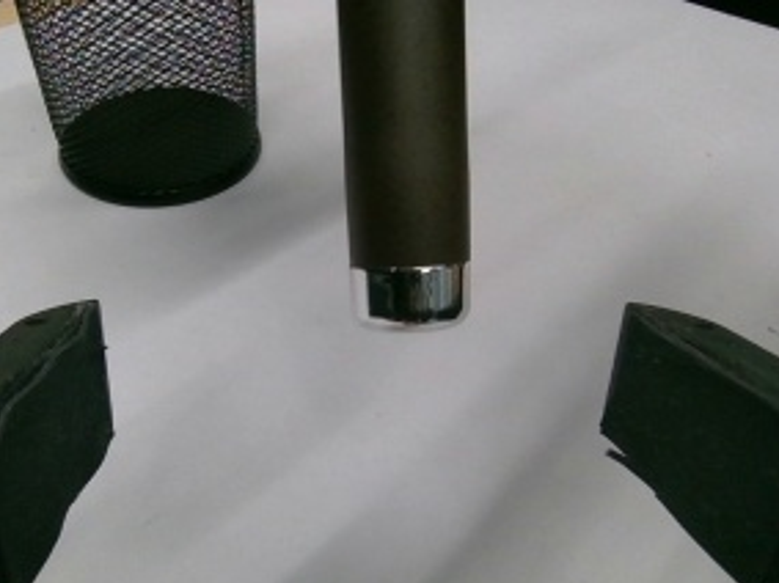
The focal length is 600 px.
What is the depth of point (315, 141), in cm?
26.5
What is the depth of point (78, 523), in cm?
14.6
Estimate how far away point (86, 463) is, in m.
0.09
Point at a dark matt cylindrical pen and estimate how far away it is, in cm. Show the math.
Pixel: (403, 34)
Edge pixels: (348, 164), (467, 161)
Size in the image = √((467 - 348)² + (164 - 161)²) = 119 px
True size ≈ 1.7 cm
Depth = focal length × true size / size in the image = 600 × 1.7 / 119 = 8.6 cm
